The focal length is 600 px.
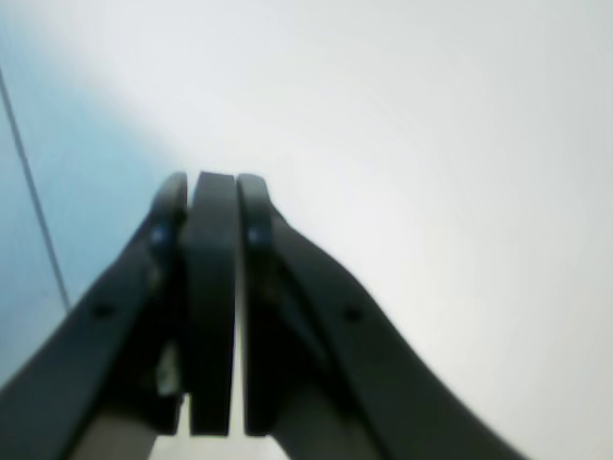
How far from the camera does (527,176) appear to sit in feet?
0.686

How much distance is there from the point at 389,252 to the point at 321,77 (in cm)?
6.2

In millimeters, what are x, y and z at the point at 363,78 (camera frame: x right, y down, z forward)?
(17, -48, 199)

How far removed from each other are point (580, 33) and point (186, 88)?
4.99 inches

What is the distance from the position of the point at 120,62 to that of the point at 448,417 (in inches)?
6.36

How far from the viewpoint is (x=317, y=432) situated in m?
0.080

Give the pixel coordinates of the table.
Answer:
[508,151]

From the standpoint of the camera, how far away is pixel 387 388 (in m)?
0.069

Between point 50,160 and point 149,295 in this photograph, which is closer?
point 149,295

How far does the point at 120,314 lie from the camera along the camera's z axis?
0.079m

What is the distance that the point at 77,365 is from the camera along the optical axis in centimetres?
6.9

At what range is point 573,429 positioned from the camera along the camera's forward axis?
0.220 metres

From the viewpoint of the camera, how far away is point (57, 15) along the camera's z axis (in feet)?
0.607

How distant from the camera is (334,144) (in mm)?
200

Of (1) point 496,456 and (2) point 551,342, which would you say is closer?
(1) point 496,456

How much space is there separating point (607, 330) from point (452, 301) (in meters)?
0.055

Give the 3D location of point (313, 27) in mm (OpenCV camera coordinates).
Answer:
(1, -64, 196)
